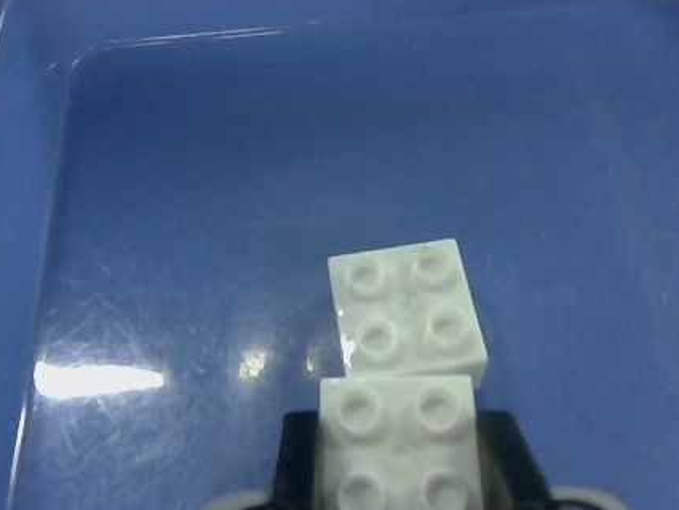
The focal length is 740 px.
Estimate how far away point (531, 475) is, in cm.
12.9
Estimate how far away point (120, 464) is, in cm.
17.3
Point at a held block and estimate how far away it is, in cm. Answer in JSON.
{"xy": [397, 464], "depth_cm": 14.5}
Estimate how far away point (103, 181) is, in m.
0.22
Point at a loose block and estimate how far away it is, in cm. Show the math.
Position in the image: (408, 309)
Opposite edges: (339, 330), (475, 309)
Size in the image = sqrt((475 - 339)^2 + (330 - 309)^2) = 138 px
Physical size ≈ 3.2 cm
Distance from the camera = focal length * physical size / size in the image = 740 * 3.2 / 138 = 17.2 cm
